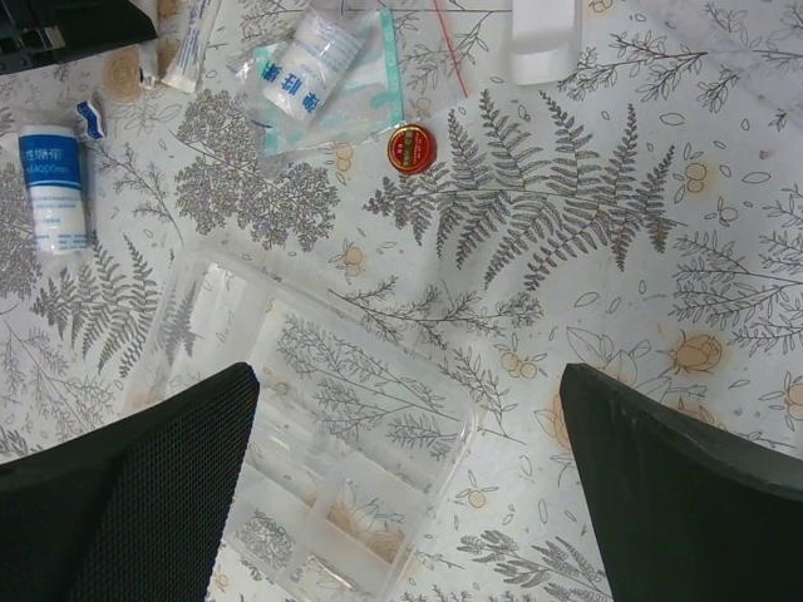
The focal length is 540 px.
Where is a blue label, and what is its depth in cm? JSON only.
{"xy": [45, 149], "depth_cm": 35.0}
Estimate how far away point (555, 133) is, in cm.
26.9
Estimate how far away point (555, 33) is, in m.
0.25
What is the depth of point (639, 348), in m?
0.26
